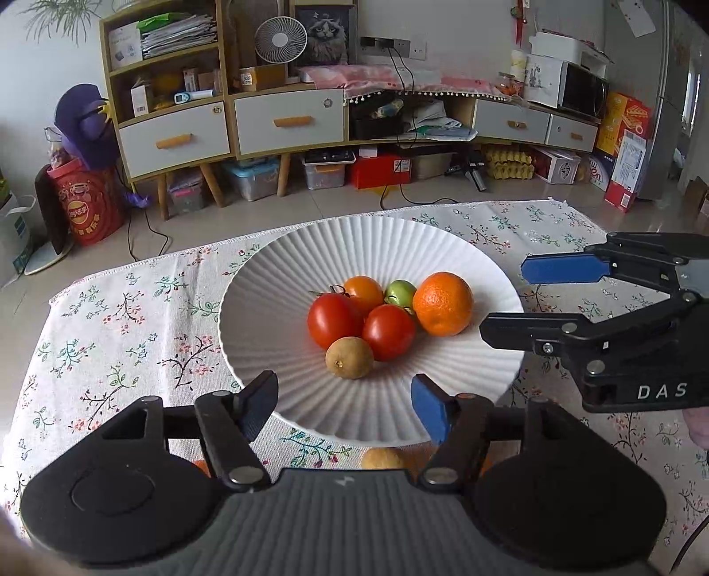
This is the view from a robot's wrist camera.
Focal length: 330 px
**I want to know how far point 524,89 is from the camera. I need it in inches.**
It's about 47.7 in away.

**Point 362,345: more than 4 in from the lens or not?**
yes

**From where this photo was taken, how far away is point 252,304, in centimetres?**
Somewhere near 22.9 cm.

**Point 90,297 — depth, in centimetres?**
I'd estimate 28.0 cm.

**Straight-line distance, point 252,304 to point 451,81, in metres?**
1.244 m or so.

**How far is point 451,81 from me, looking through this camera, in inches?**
Roughly 39.6 in.

